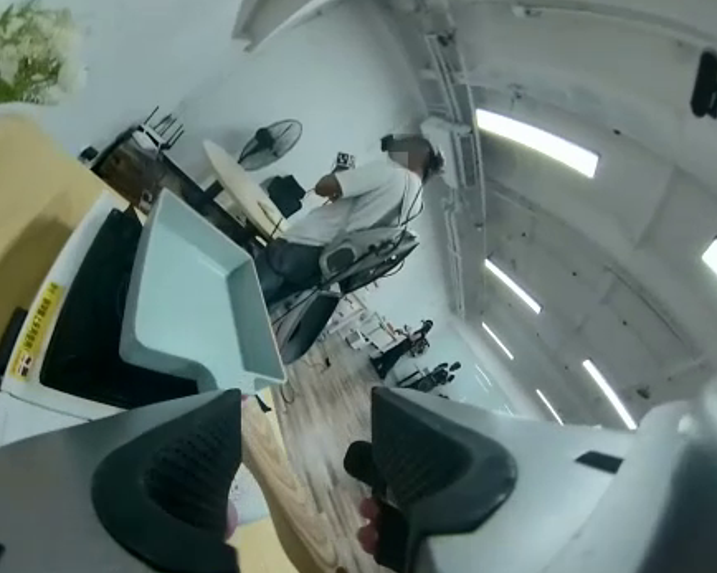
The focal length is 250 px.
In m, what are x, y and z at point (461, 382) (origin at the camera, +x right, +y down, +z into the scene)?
(2.380, 2.155, 5.501)

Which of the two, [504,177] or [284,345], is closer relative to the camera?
[284,345]

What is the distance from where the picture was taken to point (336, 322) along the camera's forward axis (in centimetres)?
395.8

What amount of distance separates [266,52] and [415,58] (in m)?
1.80

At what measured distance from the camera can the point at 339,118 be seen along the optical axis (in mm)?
2602

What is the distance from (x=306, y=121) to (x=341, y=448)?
3375 mm

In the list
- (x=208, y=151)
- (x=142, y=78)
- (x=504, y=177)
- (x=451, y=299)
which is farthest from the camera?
(x=451, y=299)

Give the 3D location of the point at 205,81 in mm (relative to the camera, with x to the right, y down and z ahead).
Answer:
(-1355, -1967, 1628)

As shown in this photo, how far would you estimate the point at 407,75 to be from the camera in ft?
8.46

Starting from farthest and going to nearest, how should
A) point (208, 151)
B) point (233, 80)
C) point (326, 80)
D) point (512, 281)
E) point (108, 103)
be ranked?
point (512, 281)
point (326, 80)
point (233, 80)
point (208, 151)
point (108, 103)

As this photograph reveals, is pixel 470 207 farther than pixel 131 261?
Yes

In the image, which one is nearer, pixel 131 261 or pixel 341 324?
pixel 131 261

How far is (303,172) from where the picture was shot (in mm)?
2842

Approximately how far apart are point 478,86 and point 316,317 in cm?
296.8

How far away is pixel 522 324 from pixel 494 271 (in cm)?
220.4

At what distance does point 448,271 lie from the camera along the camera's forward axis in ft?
19.05

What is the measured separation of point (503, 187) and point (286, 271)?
357.7cm

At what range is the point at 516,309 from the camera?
5.41m

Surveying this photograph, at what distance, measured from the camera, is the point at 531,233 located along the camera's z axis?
11.907 feet

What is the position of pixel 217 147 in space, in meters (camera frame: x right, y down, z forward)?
(-0.887, -0.914, 1.305)

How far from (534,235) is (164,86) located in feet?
15.29

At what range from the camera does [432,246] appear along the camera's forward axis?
493.0 centimetres

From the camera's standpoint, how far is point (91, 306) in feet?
0.42
